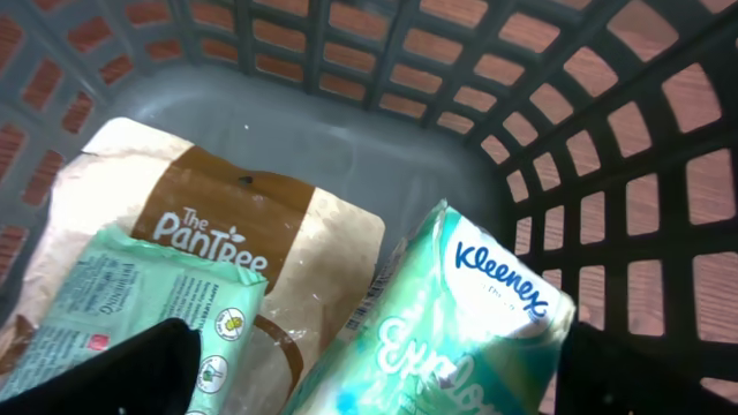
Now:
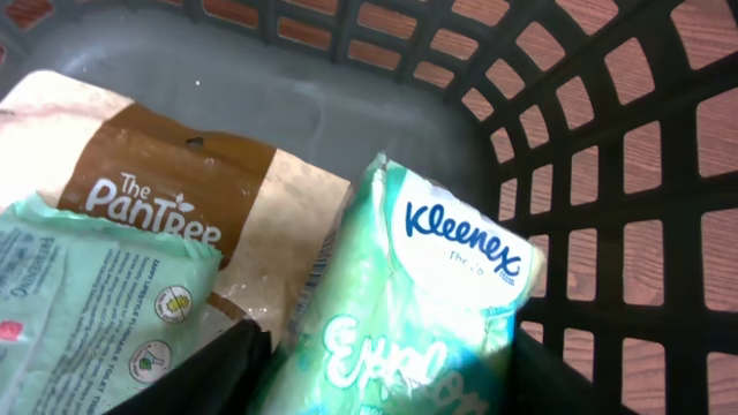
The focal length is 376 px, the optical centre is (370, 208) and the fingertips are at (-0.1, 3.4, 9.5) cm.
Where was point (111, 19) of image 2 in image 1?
[178, 74]
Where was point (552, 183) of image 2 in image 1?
[564, 223]
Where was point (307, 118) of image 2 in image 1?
[341, 158]
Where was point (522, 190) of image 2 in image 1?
[537, 228]
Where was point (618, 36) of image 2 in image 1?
[619, 99]
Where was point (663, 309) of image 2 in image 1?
[663, 338]
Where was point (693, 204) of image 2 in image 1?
[686, 247]
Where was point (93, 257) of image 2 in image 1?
[165, 281]
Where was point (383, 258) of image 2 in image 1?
[435, 280]
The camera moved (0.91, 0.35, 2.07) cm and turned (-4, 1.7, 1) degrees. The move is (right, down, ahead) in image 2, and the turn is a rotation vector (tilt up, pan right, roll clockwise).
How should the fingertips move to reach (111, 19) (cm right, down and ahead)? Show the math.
In image 1: (178, 74)
Lens distortion: small
Without the rotation = (178, 74) rotated by (4, -1.7, -1) degrees = (155, 45)
Shift in x = 155 - 111 = 44 px
Pixels from centre = 155 - 370 = -215 px
Depth = (focal length * move right - pixels from centre * move ahead) / shift = (376 * 0.91 - (-215) * 2.07) / 44 = (342.16 - (-445.05)) / 44 = 787.21 / 44 = 17.9 cm
Right of the camera: about -12.5 cm
Down from the camera: about -9.1 cm
From the fingertips = (right, down, depth) - fingertips = (-12.5, -9.1, 17.9) - (-0.1, 3.4, 9.5) = (-12.4, -12.5, 8.4) cm
Would the fingertips close on that exact spot? no
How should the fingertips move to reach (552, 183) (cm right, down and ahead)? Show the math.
In image 1: (564, 223)
Lens distortion: small
Without the rotation = (564, 223) rotated by (4, -1.7, -1) degrees = (550, 193)
Shift in y = 193 - 183 = 10 px
Pixels from centre = 193 - 208 = -15 px
Depth = (focal length * move down - pixels from centre * move ahead) / shift = (376 * 0.35 - (-15) * 2.07) / 10 = (131.6 - (-31.05)) / 10 = 162.65 / 10 = 16.3 cm
Right of the camera = (x - centre x) * depth / focal length = (552 - 370) * 16.3 / 376 = 7.9 cm
Down from the camera = (y - centre y) * depth / focal length = (183 - 208) * 16.3 / 376 = -1.1 cm
From the fingertips = (right, down, depth) - fingertips = (7.9, -1.1, 16.3) - (-0.1, 3.4, 9.5) = (8.0, -4.5, 6.8) cm
Would the fingertips close on that exact spot? no
